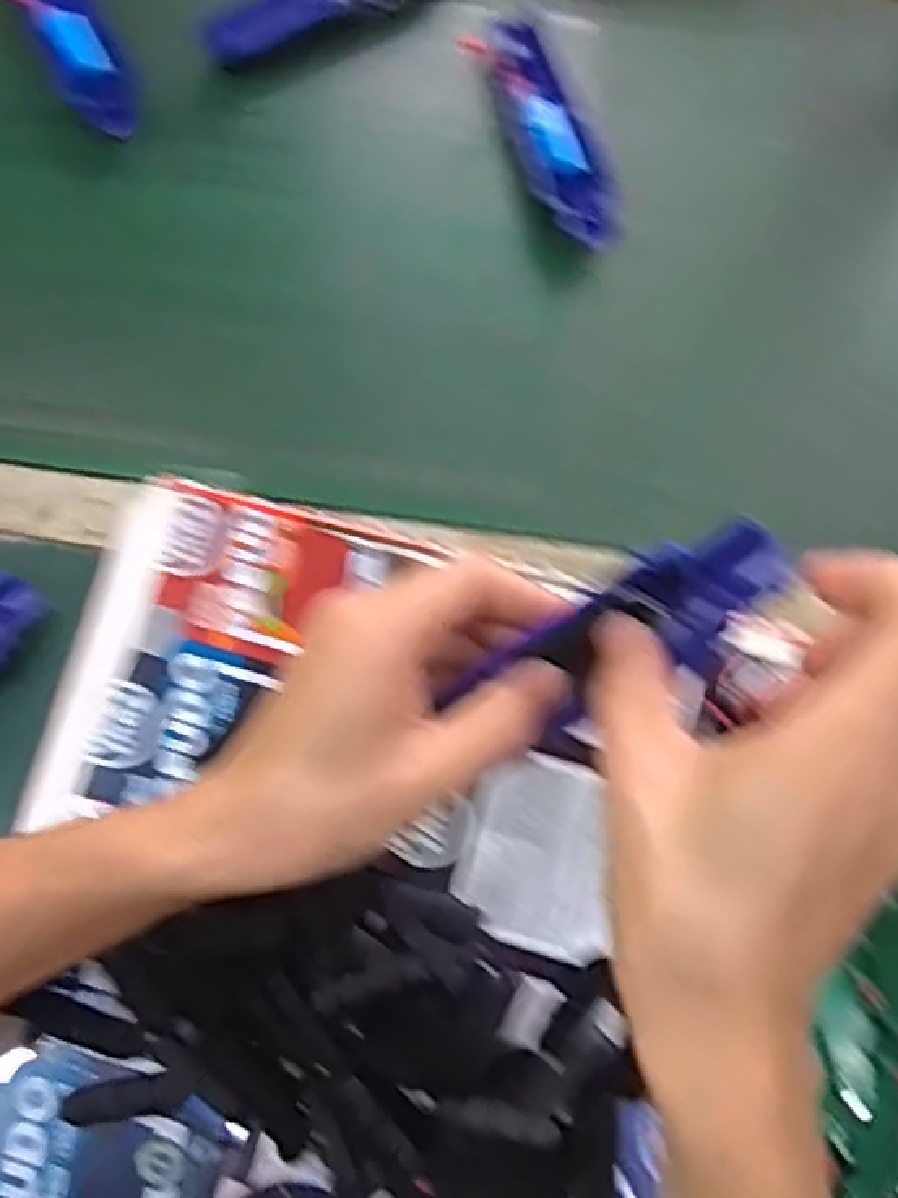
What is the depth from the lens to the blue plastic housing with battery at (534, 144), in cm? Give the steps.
Edges: (493, 19), (600, 249)
Physical size across the line of sight ≈ 14.2 cm
Apparent size = √((600 - 493)² + (249 - 19)²) = 254 px
Focal length ≈ 1010 px
Depth = focal length × physical size / apparent size = 1010 × 14.2 / 254 = 56.5 cm
